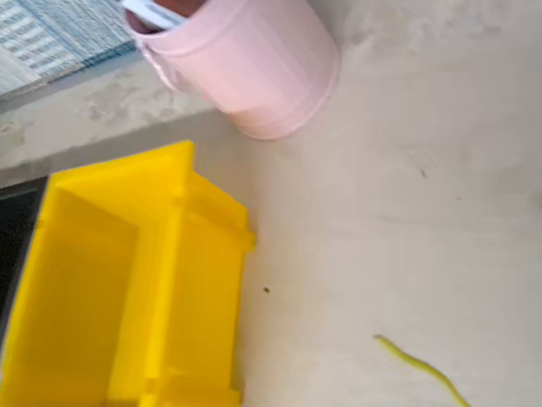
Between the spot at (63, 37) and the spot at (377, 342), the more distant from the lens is the spot at (63, 37).
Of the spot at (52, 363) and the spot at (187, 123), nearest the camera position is the spot at (52, 363).
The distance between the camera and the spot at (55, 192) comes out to 0.34 m.
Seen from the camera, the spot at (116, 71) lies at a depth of 0.50 m.
